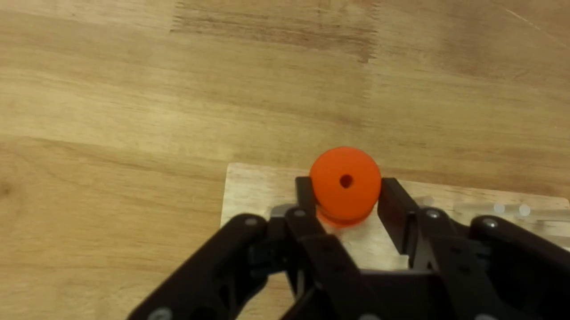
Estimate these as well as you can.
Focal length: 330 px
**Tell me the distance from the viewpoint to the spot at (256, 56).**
About 21.2cm.

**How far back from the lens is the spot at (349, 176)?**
It's 16.2cm away.

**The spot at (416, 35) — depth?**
Roughly 22.6cm from the viewpoint.

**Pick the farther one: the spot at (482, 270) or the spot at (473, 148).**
Farther: the spot at (473, 148)

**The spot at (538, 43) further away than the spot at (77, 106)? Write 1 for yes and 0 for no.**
1

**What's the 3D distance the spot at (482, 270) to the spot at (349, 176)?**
That's roughly 8.0cm.

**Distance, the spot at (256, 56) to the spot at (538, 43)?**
They're about 20.2cm apart.

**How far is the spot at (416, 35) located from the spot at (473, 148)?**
I get 8.6cm.

